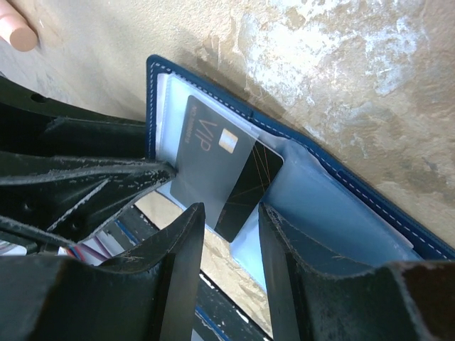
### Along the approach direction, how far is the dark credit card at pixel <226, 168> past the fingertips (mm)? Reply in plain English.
13 millimeters.

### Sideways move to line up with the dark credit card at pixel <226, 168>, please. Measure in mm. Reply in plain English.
2 millimeters to the left, approximately.

